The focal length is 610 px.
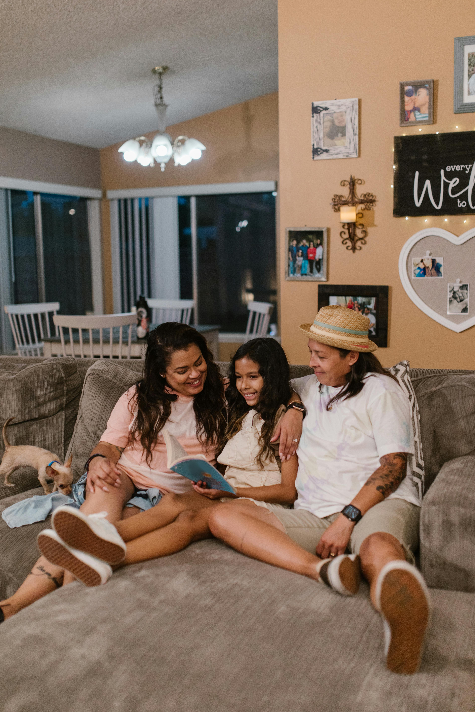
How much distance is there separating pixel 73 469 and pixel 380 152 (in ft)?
6.92

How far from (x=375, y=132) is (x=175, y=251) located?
3.60m

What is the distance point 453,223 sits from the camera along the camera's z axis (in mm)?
2976

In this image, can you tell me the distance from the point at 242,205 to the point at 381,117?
3224 millimetres

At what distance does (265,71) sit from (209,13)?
3.72 ft

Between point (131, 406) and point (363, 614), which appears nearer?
point (363, 614)

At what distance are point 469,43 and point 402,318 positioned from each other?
1.32 m

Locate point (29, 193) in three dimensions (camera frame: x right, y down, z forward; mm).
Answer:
(-1946, -1522, 5726)

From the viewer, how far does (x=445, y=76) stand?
9.55 ft

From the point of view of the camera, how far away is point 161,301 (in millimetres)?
5630

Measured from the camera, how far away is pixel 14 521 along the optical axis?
1.97 meters

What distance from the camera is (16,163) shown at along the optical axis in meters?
5.44

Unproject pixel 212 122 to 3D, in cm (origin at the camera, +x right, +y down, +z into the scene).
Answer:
(-25, -232, 604)

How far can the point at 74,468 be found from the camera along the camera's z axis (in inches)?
92.5

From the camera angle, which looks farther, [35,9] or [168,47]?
[168,47]

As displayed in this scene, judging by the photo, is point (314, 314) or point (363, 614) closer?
point (363, 614)

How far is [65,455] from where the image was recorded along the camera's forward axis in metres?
2.51

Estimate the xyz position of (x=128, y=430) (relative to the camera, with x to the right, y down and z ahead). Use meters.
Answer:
(-0.36, 0.25, 2.02)

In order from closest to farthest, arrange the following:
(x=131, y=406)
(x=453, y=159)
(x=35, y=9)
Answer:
(x=131, y=406) → (x=453, y=159) → (x=35, y=9)

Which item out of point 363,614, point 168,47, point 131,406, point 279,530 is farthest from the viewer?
point 168,47

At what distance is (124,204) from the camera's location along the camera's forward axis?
6532mm

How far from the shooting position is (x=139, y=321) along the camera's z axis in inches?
177

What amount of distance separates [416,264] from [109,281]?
4.36 metres
